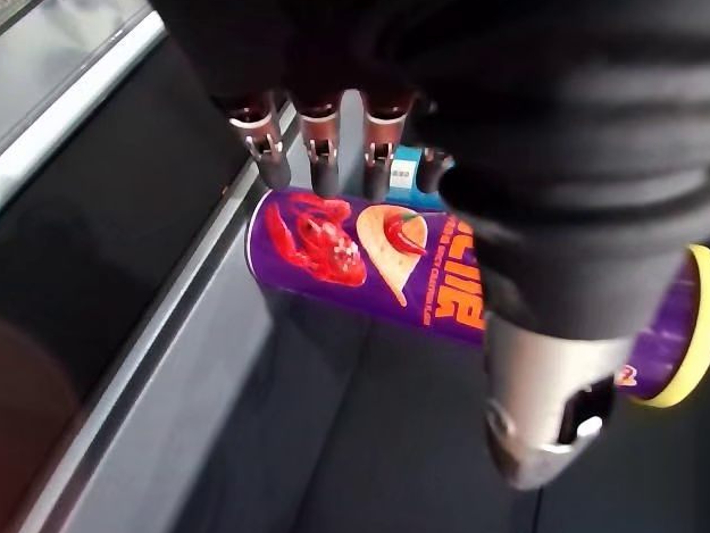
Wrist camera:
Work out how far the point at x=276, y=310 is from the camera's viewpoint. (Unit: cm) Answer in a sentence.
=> The point at x=276, y=310 has a depth from the camera of 24.8 cm.
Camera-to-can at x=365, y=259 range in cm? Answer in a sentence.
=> Relative to the camera, the can at x=365, y=259 sits at a depth of 18.0 cm.
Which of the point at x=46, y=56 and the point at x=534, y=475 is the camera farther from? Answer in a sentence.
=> Given the point at x=46, y=56 and the point at x=534, y=475, the farther one from the lens is the point at x=46, y=56.
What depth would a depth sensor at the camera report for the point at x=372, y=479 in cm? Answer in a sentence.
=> The camera depth at the point at x=372, y=479 is 36.6 cm.
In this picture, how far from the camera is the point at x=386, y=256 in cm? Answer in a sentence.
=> The distance from the camera to the point at x=386, y=256 is 17.6 cm.
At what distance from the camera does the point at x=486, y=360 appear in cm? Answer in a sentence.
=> The point at x=486, y=360 appears at a camera distance of 8.1 cm.
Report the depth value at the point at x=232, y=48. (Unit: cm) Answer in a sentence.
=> The distance from the camera to the point at x=232, y=48 comes out to 7.7 cm.
